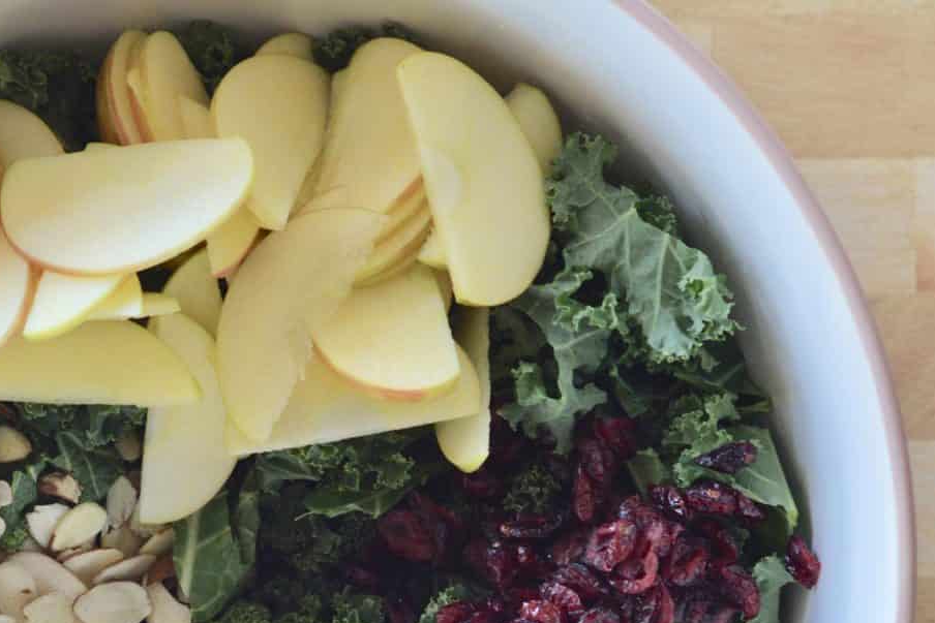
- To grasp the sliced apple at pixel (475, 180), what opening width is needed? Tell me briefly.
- About 28 mm.
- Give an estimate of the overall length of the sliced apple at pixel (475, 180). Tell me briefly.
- It's 63 mm long.
